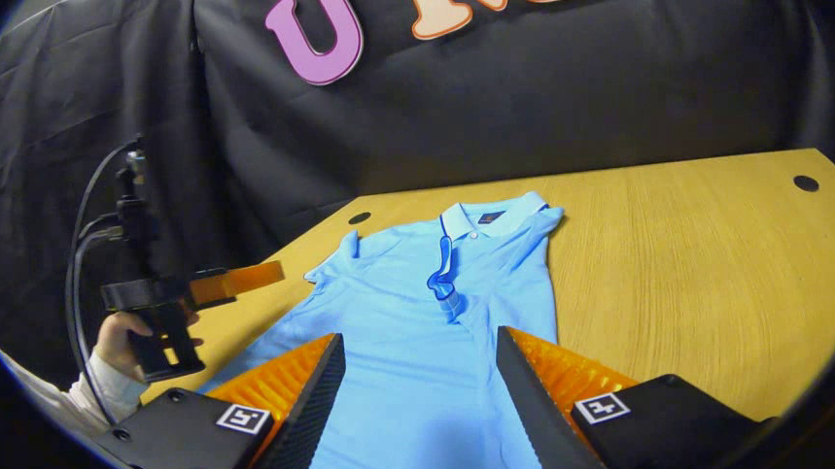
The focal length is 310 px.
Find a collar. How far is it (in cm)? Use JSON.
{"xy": [518, 207], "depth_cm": 44.9}
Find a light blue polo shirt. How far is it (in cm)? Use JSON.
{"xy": [444, 428], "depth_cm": 16.7}
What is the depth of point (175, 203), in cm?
69.8
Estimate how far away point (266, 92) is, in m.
0.72
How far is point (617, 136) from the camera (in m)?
0.44
